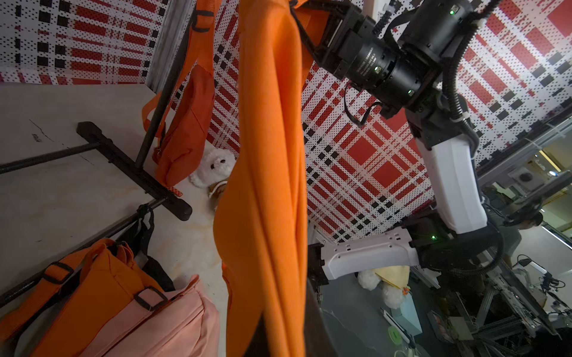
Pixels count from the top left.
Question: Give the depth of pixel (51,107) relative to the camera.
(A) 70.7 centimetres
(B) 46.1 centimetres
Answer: (B)

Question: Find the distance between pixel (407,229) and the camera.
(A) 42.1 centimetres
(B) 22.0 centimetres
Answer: (A)

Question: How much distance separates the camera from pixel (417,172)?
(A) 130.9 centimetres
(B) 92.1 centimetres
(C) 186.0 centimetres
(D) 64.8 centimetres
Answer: (D)

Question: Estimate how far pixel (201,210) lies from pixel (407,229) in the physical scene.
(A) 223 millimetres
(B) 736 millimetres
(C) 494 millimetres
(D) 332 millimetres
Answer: (C)

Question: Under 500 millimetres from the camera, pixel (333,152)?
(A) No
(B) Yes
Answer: (A)

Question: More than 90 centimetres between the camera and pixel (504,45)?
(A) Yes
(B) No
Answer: (B)

